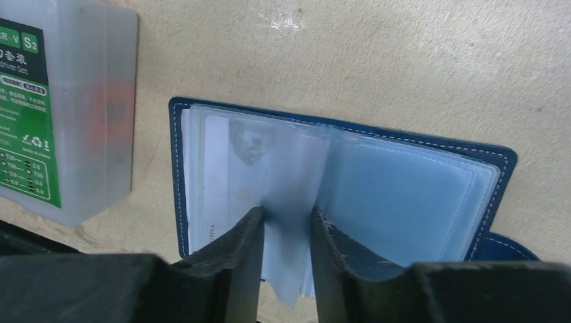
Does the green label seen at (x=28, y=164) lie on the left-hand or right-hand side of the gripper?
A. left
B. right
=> A
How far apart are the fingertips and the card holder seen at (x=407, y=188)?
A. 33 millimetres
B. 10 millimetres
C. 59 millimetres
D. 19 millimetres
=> C
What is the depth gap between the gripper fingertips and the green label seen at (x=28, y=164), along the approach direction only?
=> 10 millimetres
